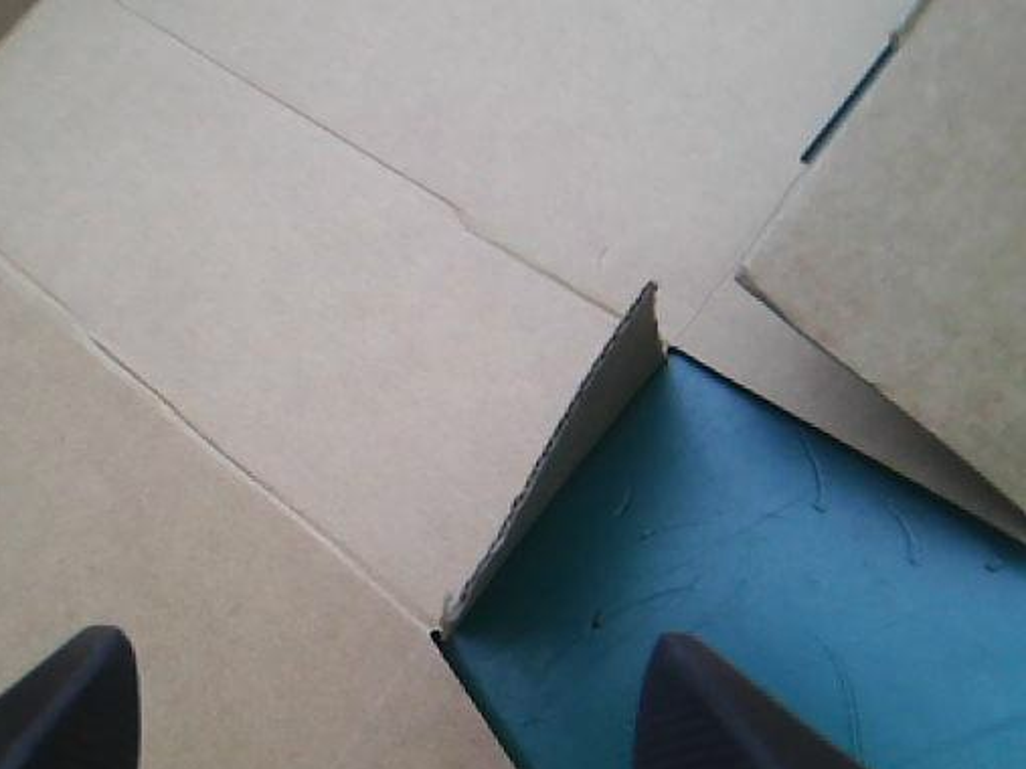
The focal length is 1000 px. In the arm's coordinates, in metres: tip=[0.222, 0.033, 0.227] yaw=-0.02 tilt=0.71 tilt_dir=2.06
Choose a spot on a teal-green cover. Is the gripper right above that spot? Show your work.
Teal-green cover: pixel (721, 608)
Where the gripper would land: (600, 698)
Gap right in the image: about 0.031 m
Gap up in the image: about 0.023 m
Image right, in the arm's axes = (cos(yaw), sin(yaw)) = (cos(-0.02), sin(-0.02)) = (1.000, -0.020)
Image up, in the arm's axes = (-sin(yaw), cos(yaw)) = (0.020, 1.000)
Move = gap right * image right + gap up * image up = 0.031 * (1.000, -0.020) + 0.023 * (0.020, 1.000) = (0.031, 0.022) m
New position = tip + move = (0.222, 0.033) + (0.031, 0.022) = (0.253, 0.055) m
Length of the move = sqrt(0.031^2 + 0.022^2) = 0.038 m
Lined up (within 0.02 m)? 0.038 >= 0.02, so no
